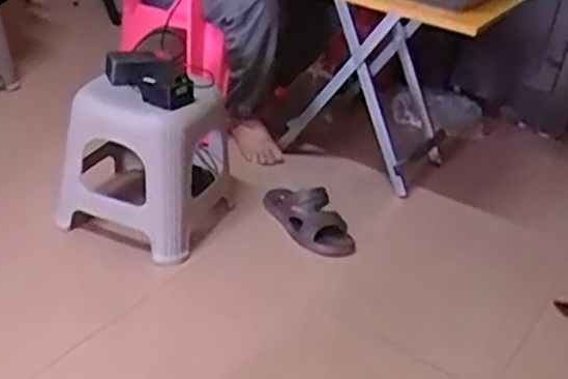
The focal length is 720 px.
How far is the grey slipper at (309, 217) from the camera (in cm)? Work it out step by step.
Edge pixels: (265, 194), (354, 252)
Real size parallel to the image plane: about 23.2 cm
Size in pixels = sqrt((354 - 265)^2 + (252 - 194)^2) = 106 px
Distance from the camera = focal length * real size / size in pixels = 720 * 23.2 / 106 = 157.6 cm
